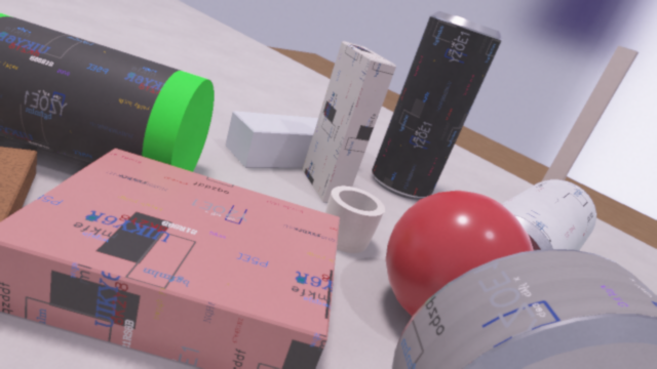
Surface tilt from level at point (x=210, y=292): 0°
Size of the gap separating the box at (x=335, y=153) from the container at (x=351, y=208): 2.5 centimeters
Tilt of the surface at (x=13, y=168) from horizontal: 0°
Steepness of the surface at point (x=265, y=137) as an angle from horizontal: 89°
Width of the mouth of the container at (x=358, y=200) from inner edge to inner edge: 2.3 centimeters
